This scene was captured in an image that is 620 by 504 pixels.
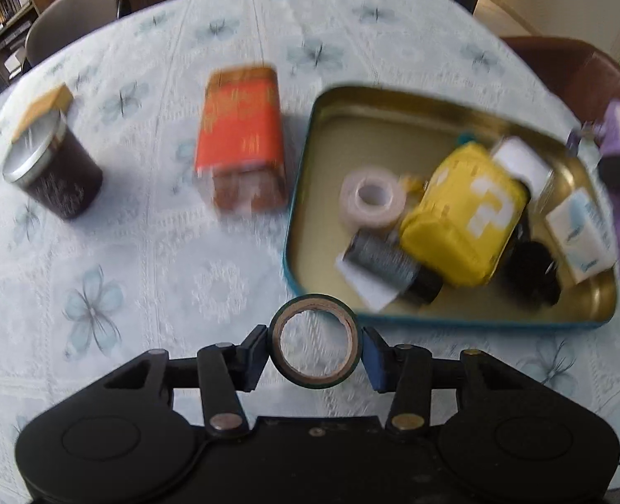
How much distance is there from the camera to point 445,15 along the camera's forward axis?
1.309ft

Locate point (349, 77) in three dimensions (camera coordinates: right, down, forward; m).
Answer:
(0.043, -0.197, 0.308)

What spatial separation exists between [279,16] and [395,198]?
1.234ft

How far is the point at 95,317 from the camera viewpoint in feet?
0.691

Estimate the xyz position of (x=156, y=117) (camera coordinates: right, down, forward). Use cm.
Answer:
(-17.2, -15.0, 29.2)

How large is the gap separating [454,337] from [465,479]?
0.181 metres

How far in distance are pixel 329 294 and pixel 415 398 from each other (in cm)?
14.9

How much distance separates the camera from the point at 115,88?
1.064 feet

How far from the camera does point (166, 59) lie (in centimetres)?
33.9

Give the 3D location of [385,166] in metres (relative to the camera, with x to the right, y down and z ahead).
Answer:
(0.065, -0.074, 0.255)

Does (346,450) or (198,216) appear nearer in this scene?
(346,450)

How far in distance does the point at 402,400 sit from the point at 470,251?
129 mm

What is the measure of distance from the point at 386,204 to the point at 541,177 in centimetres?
16.6

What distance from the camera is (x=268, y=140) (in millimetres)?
192

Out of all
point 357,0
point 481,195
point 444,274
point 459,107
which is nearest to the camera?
point 481,195

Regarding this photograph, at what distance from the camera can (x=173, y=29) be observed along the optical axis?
0.380 m

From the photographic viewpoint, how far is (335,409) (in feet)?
0.613

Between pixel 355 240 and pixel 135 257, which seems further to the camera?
pixel 135 257

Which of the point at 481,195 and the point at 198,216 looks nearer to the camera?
the point at 481,195

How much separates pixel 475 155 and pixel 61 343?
36.3 centimetres

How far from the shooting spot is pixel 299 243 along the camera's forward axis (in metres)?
0.226

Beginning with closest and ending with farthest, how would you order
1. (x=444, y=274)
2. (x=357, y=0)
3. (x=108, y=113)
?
(x=444, y=274) < (x=108, y=113) < (x=357, y=0)

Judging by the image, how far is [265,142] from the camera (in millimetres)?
192
